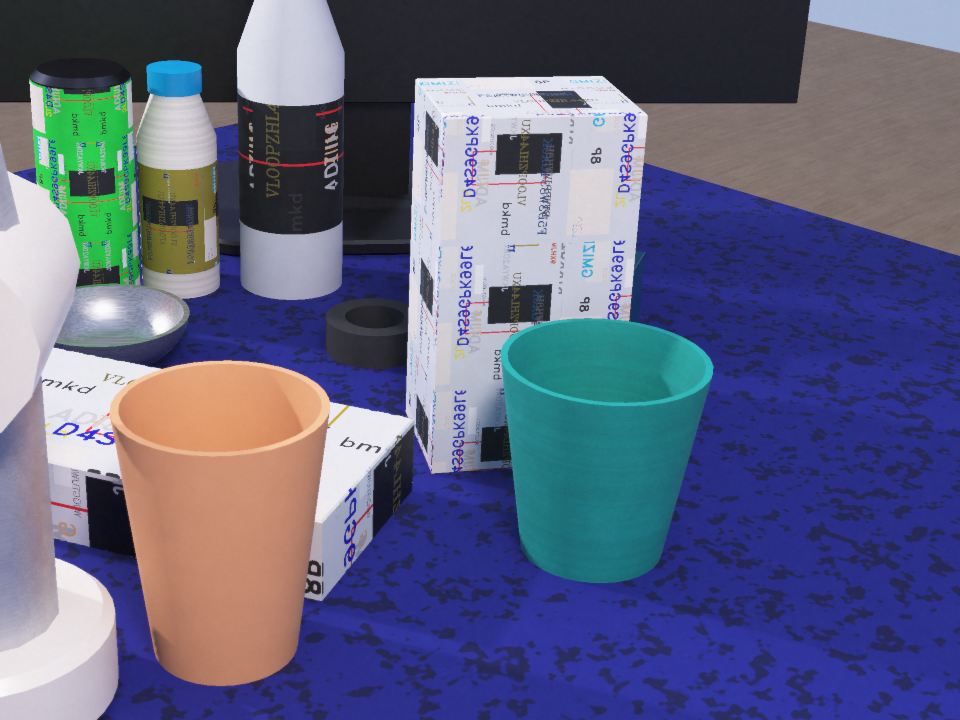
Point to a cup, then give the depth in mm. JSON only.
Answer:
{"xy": [597, 451], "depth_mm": 626}

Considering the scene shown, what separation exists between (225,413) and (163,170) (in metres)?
0.319

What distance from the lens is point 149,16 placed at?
995mm

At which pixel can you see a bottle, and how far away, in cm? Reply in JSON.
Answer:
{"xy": [178, 184], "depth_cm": 89.3}

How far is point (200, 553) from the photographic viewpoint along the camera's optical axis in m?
0.555

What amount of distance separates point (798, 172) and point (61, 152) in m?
3.280

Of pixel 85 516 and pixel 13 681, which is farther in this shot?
pixel 85 516

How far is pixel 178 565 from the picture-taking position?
1.838ft

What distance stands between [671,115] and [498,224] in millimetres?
3771

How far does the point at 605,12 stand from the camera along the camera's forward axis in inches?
40.96

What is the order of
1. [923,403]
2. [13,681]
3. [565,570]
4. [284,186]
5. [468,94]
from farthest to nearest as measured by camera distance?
[284,186] → [923,403] → [468,94] → [565,570] → [13,681]

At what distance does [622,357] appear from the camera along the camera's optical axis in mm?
694

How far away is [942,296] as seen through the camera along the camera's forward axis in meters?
0.980

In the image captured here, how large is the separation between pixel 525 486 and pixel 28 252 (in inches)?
9.46

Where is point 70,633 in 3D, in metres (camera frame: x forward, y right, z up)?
(0.552, -0.141, -0.094)

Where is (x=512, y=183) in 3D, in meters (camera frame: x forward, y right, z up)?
(0.691, 0.014, 0.076)

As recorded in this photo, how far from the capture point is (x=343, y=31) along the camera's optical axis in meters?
1.018

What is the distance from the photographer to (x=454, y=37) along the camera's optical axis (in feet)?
3.384

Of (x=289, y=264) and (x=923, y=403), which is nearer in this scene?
(x=923, y=403)
